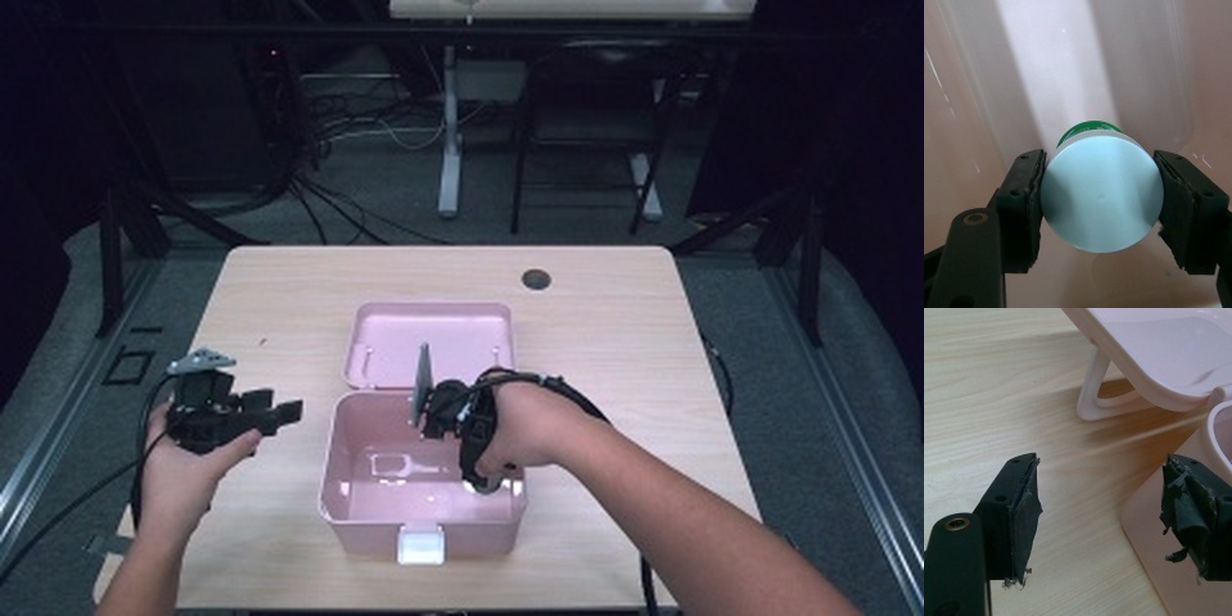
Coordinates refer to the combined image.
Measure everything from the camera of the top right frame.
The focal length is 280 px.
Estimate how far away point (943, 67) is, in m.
0.187
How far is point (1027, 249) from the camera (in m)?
0.076
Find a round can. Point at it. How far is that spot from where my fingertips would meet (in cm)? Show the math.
Where the fingertips would meet: at (1095, 169), depth ≈ 11.2 cm
Round can: at (1097, 193), depth ≈ 8.7 cm
Ahead = object depth - fingertip depth = 8.7 - 11.2 = -2.5 cm
Right of the fingertips ≈ -0.1 cm
Down from the fingertips ≈ 0.6 cm
Straight-line distance = √(ahead² + right² + down²) = √((-2.5)² + (-0.1)² + 0.6²) = 2.6 cm
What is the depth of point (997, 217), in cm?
6.9
